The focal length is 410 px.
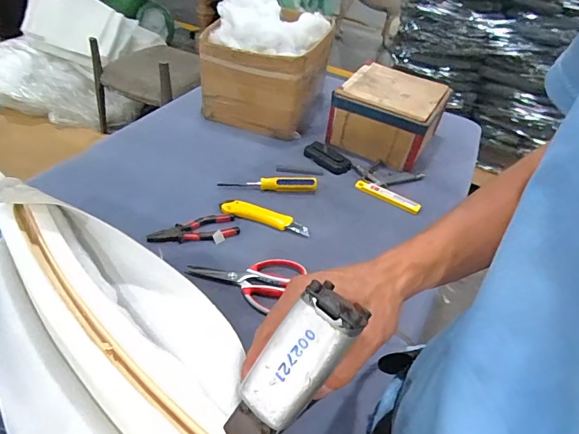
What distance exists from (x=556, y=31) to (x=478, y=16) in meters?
0.339

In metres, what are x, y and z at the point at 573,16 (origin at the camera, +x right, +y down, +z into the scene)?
(1.218, -0.861, 1.839)

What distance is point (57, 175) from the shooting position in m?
0.755

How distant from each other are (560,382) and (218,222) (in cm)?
58.1

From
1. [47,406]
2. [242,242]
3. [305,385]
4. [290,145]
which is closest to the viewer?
[305,385]

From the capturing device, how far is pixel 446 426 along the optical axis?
0.976ft

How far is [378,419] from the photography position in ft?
1.508

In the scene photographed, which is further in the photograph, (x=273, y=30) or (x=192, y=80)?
(x=192, y=80)

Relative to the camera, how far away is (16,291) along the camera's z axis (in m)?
0.386

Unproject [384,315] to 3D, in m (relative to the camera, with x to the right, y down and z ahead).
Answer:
(0.069, 0.073, 0.305)

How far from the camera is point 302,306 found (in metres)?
0.261

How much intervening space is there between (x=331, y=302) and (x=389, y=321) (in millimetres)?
70

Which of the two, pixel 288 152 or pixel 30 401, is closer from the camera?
pixel 30 401

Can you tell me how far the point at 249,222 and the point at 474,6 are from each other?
5.594 ft

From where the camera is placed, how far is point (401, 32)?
2.021m

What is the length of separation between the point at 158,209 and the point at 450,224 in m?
0.580

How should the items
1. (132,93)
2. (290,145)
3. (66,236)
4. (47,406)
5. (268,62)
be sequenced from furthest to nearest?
(132,93)
(290,145)
(268,62)
(66,236)
(47,406)

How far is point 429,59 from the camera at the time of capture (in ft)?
6.712

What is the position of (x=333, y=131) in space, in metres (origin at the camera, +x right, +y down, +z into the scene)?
(0.099, -0.198, 0.952)

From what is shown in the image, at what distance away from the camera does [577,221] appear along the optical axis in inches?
8.93

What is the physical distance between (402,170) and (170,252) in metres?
0.537

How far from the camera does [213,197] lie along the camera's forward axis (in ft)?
2.645

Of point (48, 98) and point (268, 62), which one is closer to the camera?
point (268, 62)
